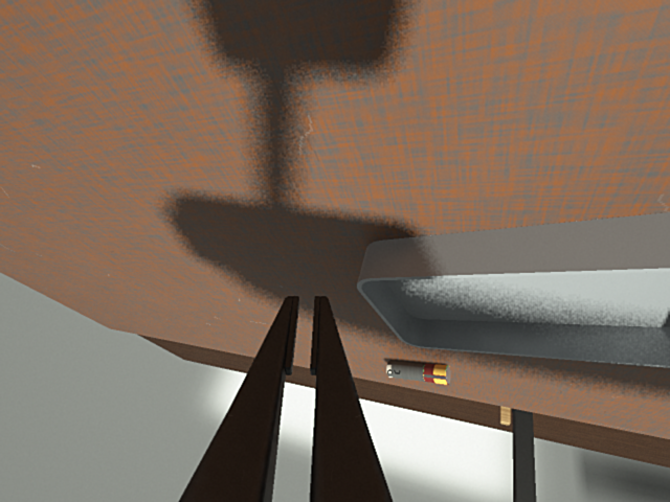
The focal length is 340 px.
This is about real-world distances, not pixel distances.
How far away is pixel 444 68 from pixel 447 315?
14.0 cm

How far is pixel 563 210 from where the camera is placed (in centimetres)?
11.6

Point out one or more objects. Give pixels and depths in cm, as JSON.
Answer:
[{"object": "battery", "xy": [419, 371], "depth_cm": 27.4}, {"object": "tray", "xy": [531, 303], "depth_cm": 16.2}]

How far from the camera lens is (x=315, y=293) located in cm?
22.5

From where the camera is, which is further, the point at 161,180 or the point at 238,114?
the point at 161,180

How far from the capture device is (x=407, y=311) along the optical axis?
8.01 inches

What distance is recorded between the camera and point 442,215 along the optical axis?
13.3cm

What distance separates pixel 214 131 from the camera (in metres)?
0.13

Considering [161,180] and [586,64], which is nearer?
[586,64]

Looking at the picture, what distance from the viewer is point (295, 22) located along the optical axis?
0.09 metres

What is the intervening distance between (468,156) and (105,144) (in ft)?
0.50

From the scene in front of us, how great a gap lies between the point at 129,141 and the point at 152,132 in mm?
17

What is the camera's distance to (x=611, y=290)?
0.454ft

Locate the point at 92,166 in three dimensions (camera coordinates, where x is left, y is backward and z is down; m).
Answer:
(0.120, -0.170, -0.042)

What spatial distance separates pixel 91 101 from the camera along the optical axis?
0.434ft

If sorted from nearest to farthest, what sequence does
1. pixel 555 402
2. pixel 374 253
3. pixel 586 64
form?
pixel 586 64 → pixel 374 253 → pixel 555 402

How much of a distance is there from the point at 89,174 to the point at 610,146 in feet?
0.72

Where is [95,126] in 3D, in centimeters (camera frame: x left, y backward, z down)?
(10.0, -14.3, -5.2)
